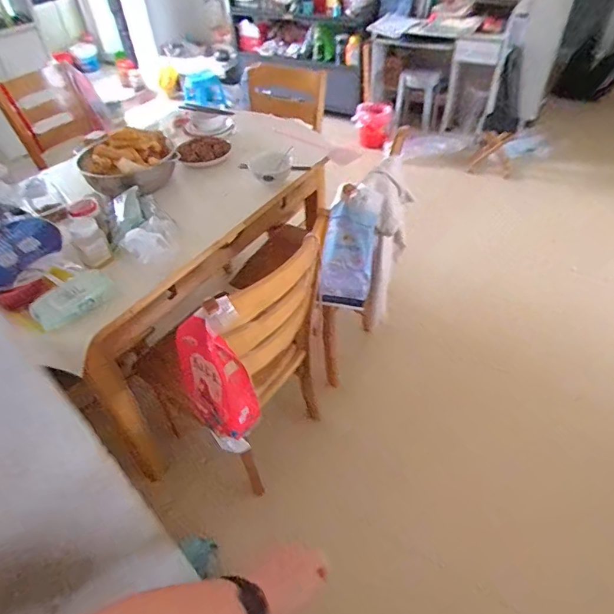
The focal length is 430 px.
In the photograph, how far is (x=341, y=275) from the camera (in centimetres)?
122.2

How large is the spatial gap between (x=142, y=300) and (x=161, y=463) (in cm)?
67.4

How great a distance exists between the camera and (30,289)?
1.038 metres

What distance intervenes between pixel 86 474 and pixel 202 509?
1.151 metres

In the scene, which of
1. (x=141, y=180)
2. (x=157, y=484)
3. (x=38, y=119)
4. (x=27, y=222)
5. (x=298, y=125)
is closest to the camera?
(x=27, y=222)

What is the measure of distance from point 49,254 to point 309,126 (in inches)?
49.83

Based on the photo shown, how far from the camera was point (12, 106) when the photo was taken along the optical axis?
1817 mm

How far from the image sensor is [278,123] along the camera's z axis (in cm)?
184.5

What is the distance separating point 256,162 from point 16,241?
29.73 inches

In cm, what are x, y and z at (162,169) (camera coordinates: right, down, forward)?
(-43.2, -41.2, 129.9)

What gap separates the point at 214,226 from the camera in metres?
1.515

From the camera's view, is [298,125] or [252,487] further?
[298,125]

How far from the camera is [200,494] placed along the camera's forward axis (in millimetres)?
1474

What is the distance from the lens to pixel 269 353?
1.110 m

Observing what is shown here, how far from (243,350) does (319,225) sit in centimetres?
34.0

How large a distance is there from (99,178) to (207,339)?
2.584 feet

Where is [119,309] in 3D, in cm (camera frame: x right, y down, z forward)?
(-43.7, 0.5, 101.2)

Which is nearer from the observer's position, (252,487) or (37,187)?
(37,187)

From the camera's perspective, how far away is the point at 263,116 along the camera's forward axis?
1799 mm

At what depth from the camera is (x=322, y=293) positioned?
1258mm

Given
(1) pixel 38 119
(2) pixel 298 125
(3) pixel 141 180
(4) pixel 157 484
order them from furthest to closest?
1. (1) pixel 38 119
2. (2) pixel 298 125
3. (4) pixel 157 484
4. (3) pixel 141 180

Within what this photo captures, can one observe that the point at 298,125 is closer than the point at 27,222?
No

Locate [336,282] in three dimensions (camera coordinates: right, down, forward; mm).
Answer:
(83, -70, 1239)
